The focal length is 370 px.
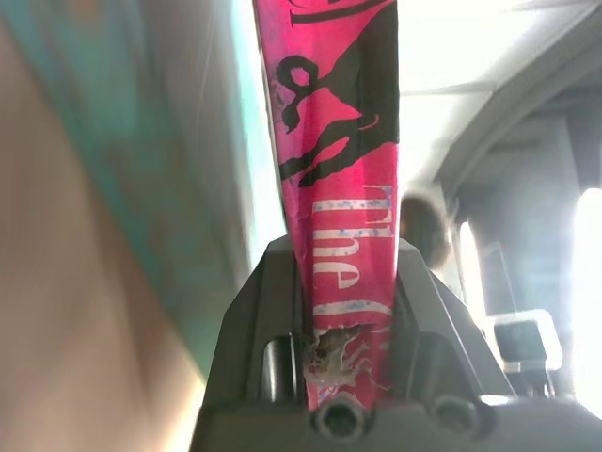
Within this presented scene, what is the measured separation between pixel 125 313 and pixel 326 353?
8.7 cm

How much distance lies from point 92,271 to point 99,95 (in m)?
0.053

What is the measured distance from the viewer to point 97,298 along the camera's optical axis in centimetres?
11.5

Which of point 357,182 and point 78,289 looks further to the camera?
point 78,289

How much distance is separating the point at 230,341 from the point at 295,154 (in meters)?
0.033

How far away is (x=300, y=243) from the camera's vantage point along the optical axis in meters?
0.067

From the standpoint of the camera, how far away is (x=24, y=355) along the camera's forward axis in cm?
8.8

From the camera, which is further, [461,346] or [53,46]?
[53,46]

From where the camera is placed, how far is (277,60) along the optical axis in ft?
0.198

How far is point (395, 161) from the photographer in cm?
6.1

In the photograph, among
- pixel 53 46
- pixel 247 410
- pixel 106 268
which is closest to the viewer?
pixel 247 410

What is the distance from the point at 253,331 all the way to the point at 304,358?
1.4 cm

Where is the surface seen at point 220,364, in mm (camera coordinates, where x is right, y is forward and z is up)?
(-13, 61, -23)

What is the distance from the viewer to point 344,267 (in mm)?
65

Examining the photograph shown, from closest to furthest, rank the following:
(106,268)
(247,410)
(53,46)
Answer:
(247,410) → (53,46) → (106,268)

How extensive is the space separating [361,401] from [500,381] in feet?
0.084

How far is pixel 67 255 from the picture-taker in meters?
0.104

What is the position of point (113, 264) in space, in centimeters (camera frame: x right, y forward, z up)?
(-6.2, 12.4, -1.2)

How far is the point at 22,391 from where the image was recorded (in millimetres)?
86

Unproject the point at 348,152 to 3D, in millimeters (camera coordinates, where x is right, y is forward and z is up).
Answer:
(8, 61, 12)

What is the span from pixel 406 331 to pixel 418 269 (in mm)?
14

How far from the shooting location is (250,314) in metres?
0.066
